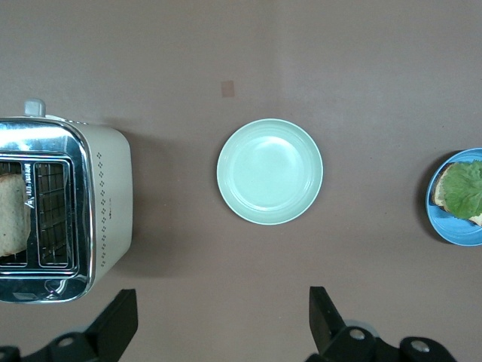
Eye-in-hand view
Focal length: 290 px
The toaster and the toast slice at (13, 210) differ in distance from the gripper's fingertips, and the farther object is the toast slice.
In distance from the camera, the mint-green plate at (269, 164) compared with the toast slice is farther.
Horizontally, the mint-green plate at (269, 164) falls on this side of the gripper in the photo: right
